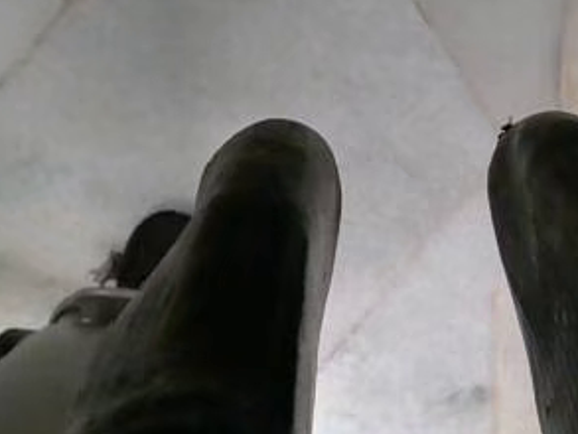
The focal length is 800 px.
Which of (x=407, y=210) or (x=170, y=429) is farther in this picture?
(x=407, y=210)

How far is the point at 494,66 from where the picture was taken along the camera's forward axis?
0.67 meters

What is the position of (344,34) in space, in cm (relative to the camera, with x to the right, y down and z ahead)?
(4.6, -14.9, 65.0)

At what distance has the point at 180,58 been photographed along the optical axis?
0.64m

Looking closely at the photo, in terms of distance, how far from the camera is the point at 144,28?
2.089ft

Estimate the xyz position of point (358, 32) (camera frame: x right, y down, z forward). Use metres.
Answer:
(0.057, -0.151, 0.652)

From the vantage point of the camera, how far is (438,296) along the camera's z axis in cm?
66.3

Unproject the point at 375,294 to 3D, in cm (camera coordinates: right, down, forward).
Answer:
(7.3, 6.6, 66.0)

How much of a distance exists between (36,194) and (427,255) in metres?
0.31

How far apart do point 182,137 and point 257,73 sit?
0.08 metres

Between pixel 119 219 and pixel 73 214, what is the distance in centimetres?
3.4

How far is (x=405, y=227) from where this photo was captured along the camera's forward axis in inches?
25.88

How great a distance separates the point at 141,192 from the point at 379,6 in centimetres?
24.6

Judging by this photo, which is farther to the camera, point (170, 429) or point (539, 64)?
point (539, 64)

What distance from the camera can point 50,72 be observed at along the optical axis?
0.63m

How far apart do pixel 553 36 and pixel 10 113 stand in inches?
17.57

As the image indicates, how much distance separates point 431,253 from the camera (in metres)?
0.66

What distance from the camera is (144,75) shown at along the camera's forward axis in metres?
0.64

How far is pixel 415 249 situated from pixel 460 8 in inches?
8.17

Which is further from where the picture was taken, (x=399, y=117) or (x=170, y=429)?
(x=399, y=117)

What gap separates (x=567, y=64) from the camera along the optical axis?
0.67 m
